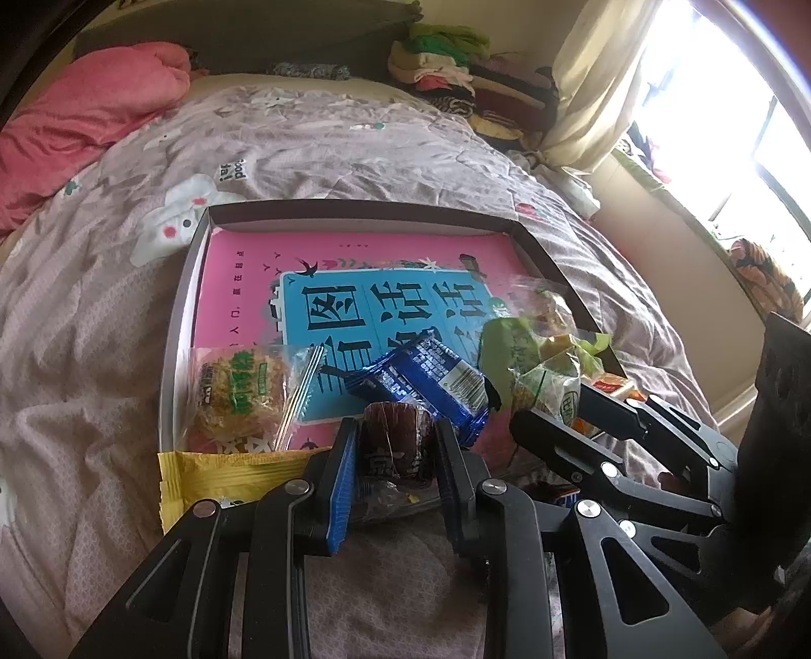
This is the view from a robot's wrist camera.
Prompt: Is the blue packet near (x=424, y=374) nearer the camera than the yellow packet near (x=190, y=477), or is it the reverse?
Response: The yellow packet.

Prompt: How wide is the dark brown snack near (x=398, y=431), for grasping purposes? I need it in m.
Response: 0.025 m.

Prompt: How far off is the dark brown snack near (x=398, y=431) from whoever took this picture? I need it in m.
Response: 0.109 m.

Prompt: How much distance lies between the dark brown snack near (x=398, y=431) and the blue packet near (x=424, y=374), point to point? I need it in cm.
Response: 5.6 cm.

